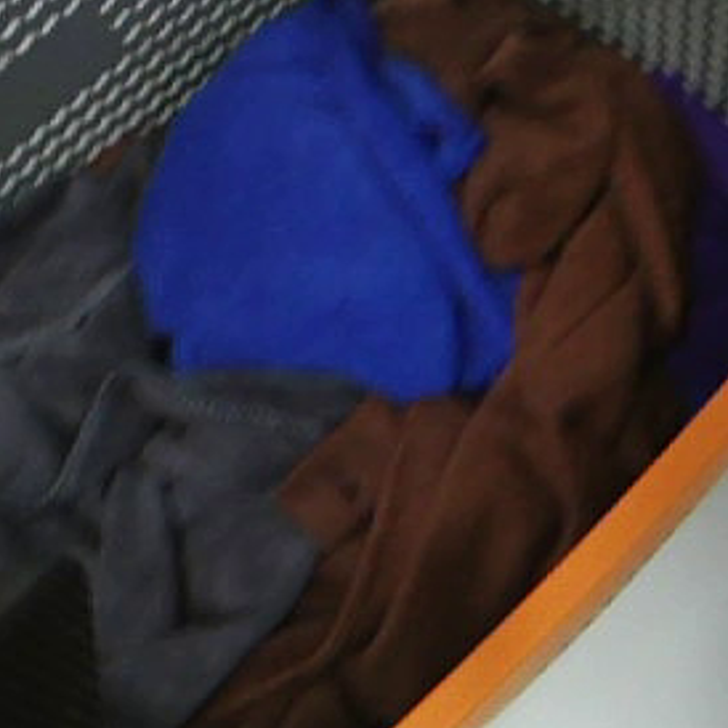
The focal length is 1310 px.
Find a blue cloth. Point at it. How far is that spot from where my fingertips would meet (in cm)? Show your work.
Where the fingertips would meet: pixel (499, 645), depth: about 12.1 cm
Blue cloth: pixel (301, 245), depth: about 46.0 cm
Forward = object depth - fingertip depth = 46.0 - 12.1 = 33.9 cm
Right of the fingertips: about -7.0 cm
Down from the fingertips: about -5.1 cm
Straight-line distance = sqrt(forward^2 + right^2 + down^2) = sqrt(33.9^2 + (-7.0)^2 + (-5.1)^2) = 35.0 cm
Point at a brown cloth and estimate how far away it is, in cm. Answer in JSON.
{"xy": [437, 503], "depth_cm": 41.0}
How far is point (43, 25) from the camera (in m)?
0.437
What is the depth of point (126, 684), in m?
0.398
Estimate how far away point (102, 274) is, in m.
0.468
